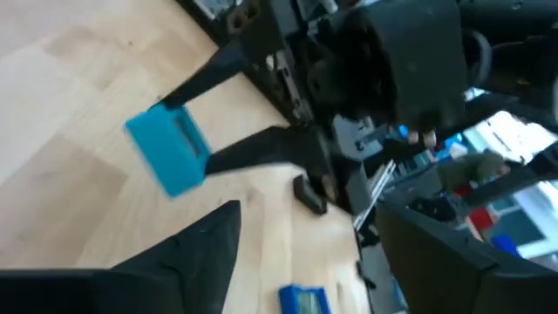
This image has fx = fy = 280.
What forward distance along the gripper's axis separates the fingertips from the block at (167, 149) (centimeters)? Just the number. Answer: 3.1
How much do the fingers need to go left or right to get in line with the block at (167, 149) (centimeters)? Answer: left by 6.4
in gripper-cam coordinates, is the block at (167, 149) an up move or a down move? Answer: up
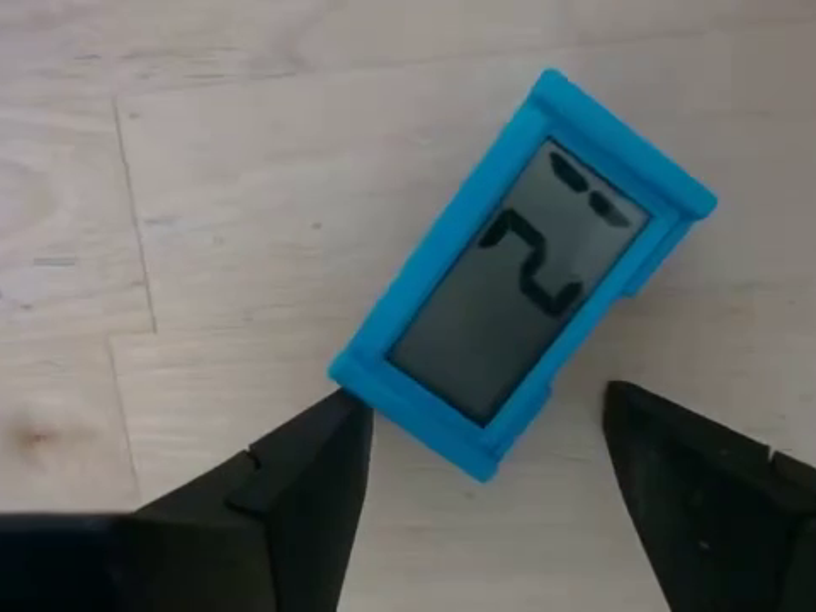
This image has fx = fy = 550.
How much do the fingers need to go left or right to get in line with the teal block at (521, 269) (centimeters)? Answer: right by 0.3
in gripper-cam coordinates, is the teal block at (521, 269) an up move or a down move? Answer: up
